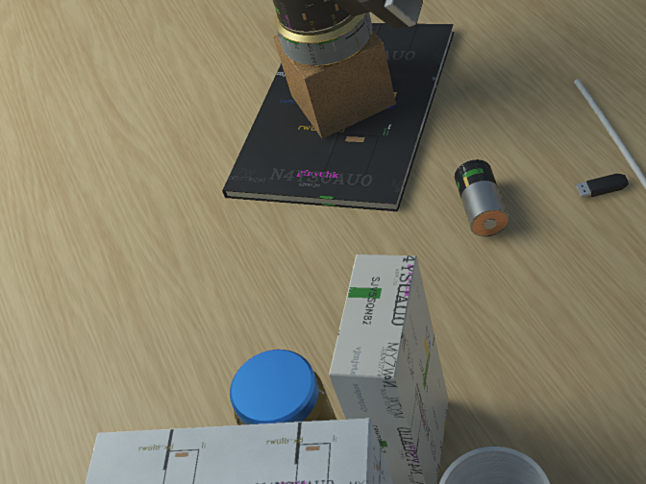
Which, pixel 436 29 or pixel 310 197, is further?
pixel 436 29

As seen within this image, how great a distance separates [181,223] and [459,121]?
27.8 cm

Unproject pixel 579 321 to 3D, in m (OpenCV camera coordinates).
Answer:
(0.198, 0.061, 0.750)

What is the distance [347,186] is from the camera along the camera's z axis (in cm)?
88.0

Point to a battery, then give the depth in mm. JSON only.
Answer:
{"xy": [481, 198], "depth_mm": 808}

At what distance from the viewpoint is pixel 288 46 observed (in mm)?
871

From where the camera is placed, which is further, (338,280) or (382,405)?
(338,280)

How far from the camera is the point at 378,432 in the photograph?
0.603m

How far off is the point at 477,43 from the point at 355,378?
20.86 inches

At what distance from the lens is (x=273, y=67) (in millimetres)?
1030

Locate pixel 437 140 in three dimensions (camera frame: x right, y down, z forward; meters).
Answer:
(0.107, -0.095, 0.909)

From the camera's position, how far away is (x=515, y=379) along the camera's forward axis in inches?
28.72

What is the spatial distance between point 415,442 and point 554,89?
44.1cm

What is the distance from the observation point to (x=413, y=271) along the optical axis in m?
0.595

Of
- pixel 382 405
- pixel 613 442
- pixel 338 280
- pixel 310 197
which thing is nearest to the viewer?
pixel 382 405

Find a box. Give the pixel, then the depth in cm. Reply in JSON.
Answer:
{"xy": [392, 365], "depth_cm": 55.4}

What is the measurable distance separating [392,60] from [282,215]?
211mm

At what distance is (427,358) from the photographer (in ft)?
2.110

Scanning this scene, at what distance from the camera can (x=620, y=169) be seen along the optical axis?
839mm
